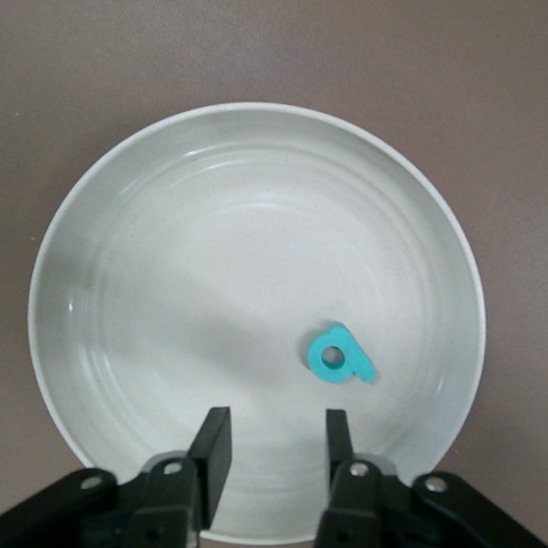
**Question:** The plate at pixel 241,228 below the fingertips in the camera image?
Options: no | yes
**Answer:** no

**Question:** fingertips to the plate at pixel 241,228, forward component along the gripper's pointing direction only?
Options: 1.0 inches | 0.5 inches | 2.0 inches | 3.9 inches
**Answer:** 2.0 inches

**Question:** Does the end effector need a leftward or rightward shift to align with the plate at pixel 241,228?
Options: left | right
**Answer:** left

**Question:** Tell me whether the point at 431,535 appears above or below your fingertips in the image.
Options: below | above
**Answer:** below

